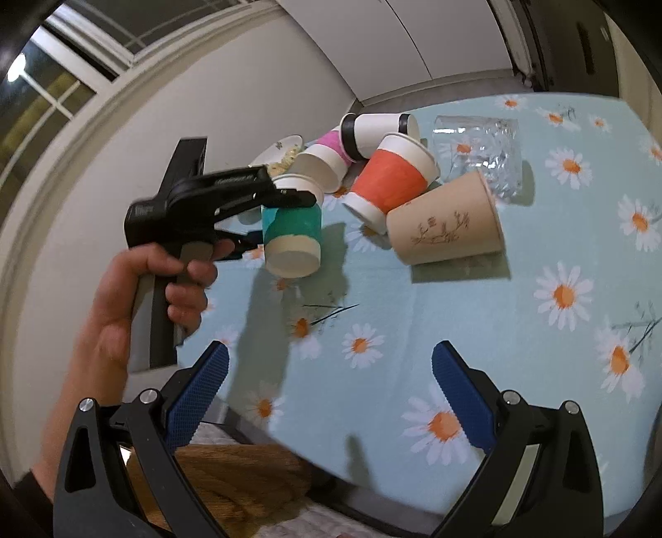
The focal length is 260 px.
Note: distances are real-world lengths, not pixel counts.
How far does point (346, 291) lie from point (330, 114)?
1.306 m

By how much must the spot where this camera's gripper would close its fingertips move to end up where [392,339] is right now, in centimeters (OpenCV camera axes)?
(5.3, 1.9, 7.6)

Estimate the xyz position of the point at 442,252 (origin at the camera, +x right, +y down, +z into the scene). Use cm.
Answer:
(8.7, -1.7, 18.0)

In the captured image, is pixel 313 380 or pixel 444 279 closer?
pixel 444 279

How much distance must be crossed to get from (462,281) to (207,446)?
451mm

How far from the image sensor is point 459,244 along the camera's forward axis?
0.546ft

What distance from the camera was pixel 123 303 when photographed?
0.147 m

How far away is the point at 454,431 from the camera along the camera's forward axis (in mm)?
140

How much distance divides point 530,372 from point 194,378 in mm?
200

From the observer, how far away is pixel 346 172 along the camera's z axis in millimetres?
357

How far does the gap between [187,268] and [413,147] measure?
22.9 centimetres

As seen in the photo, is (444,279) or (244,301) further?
(244,301)

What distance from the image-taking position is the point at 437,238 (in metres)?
0.172

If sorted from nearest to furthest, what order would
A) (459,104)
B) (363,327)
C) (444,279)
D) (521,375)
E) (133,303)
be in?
(521,375) < (133,303) < (444,279) < (363,327) < (459,104)

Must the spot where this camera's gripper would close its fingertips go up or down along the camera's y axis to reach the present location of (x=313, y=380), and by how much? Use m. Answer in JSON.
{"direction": "down", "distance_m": 0.065}

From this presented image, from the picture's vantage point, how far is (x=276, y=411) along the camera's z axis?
235 millimetres

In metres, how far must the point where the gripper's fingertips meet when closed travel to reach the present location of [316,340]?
0.126

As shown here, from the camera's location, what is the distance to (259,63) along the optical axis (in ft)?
2.638

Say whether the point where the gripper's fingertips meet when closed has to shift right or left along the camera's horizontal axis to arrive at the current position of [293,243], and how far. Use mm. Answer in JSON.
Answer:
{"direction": "left", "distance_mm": 33}

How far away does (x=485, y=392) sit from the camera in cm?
6.9

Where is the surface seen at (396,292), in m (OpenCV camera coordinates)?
(0.063, 0.016, 0.224)

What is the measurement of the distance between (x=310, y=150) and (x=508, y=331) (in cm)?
30.0

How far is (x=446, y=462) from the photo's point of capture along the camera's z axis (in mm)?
130

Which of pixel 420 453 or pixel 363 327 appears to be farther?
pixel 363 327

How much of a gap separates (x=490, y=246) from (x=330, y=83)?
1508 millimetres

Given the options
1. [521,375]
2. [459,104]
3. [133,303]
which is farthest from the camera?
[459,104]

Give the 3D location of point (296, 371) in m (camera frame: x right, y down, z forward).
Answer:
(-0.032, 0.099, 0.247)
